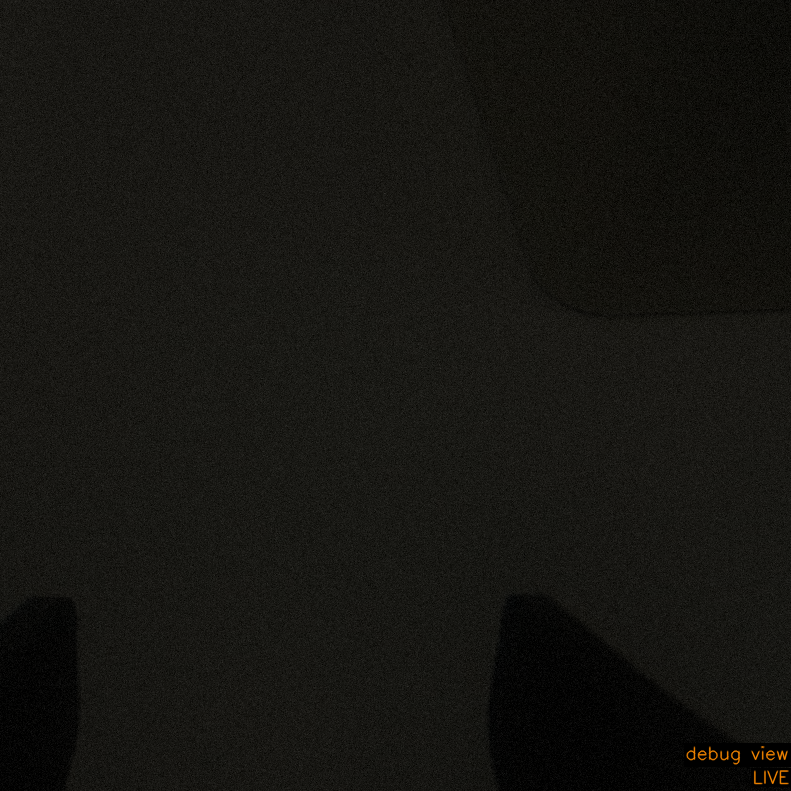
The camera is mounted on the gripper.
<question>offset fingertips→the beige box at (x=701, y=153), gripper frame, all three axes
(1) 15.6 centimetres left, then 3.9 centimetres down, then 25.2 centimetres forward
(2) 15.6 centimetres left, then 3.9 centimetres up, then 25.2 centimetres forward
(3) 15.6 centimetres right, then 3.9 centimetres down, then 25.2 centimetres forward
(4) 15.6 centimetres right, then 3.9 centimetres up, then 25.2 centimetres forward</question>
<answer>4</answer>
